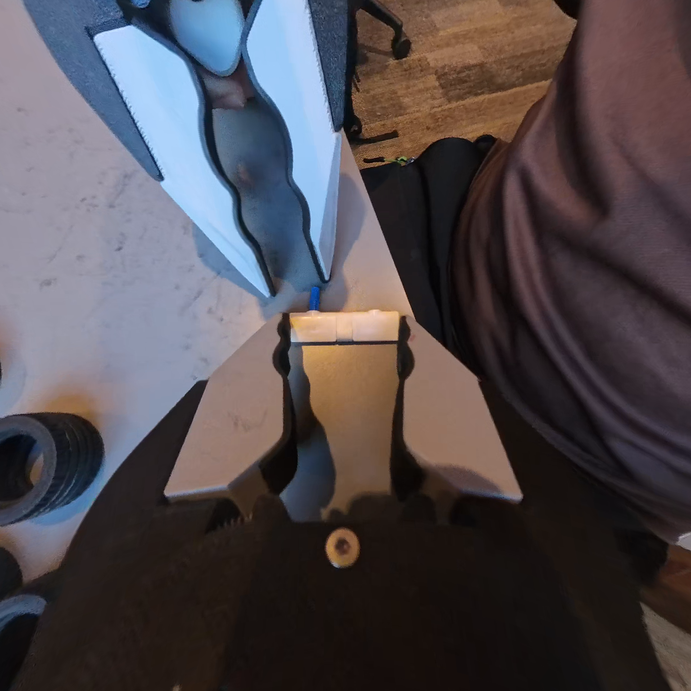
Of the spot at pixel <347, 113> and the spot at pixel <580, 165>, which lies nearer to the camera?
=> Of the two, the spot at pixel <347, 113> and the spot at pixel <580, 165>, the one nearest the camera is the spot at pixel <580, 165>.
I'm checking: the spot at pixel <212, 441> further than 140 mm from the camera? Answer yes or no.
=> no
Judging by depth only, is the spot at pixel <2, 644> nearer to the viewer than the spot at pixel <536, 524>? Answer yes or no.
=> no
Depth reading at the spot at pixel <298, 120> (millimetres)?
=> In camera coordinates, the spot at pixel <298, 120> has a depth of 111 mm.
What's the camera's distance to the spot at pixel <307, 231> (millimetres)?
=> The spot at pixel <307, 231> is at a depth of 135 mm.
